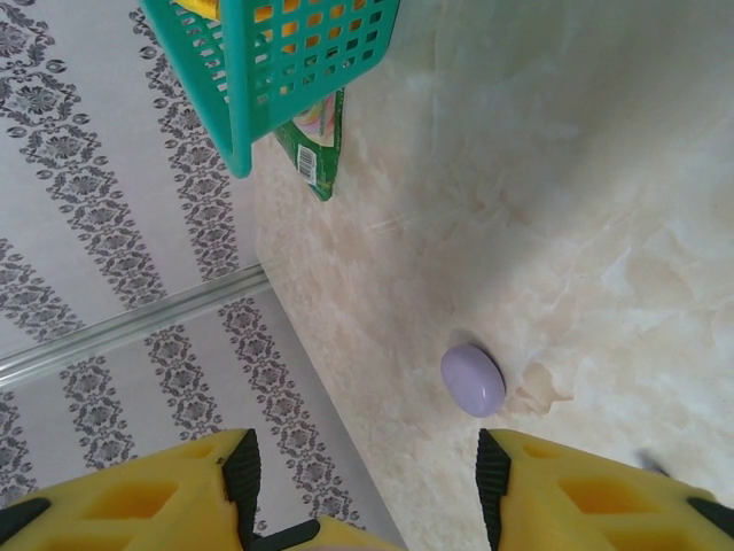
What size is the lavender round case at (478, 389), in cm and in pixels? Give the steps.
Physical size ≈ 4.7 cm
Endpoints: (457, 346), (491, 414)
Size in the image = √((491 - 457)² + (414 - 346)²) = 76 px
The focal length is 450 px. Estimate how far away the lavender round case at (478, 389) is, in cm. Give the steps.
Distance from the camera = focal length × physical size / size in the image = 450 × 4.7 / 76 = 27.8 cm
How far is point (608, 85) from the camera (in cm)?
15.8
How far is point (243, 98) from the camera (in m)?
0.19
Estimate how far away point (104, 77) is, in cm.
42.2
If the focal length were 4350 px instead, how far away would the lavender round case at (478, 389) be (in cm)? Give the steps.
Distance from the camera = focal length × physical size / size in the image = 4350 × 4.7 / 76 = 269.0 cm
